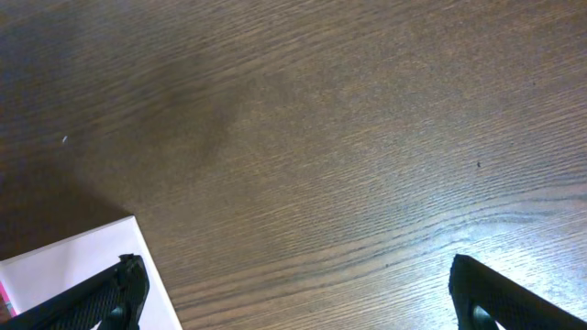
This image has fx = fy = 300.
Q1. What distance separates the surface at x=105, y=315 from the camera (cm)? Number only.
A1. 7.6

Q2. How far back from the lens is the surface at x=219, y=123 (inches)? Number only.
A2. 9.0

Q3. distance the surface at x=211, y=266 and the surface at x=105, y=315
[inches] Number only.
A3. 6.4

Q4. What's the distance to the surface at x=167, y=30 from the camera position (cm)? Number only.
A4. 22.7

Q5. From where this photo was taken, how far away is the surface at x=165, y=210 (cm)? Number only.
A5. 23.2

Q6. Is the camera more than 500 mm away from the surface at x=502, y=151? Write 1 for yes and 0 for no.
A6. 0

